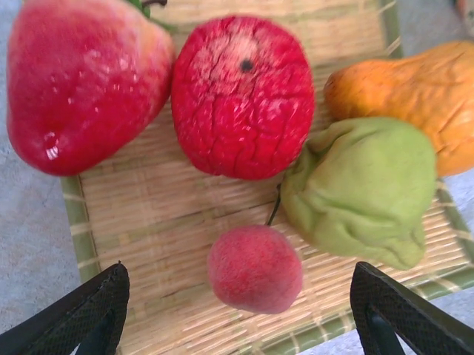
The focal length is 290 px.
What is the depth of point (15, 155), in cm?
14.0
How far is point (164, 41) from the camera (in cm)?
11.3
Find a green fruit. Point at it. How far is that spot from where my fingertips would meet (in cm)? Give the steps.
Where the fingertips would meet: pixel (240, 278), depth ≈ 9.6 cm
Green fruit: pixel (358, 190), depth ≈ 10.9 cm
Forward = object depth − fingertip depth = 10.9 − 9.6 = 1.3 cm
Right of the fingertips ≈ 4.5 cm
Down from the fingertips ≈ -2.9 cm
Total distance = √(forward² + right² + down²) = √(1.3² + 4.5² + (-2.9)²) = 5.5 cm
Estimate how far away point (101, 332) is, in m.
0.082
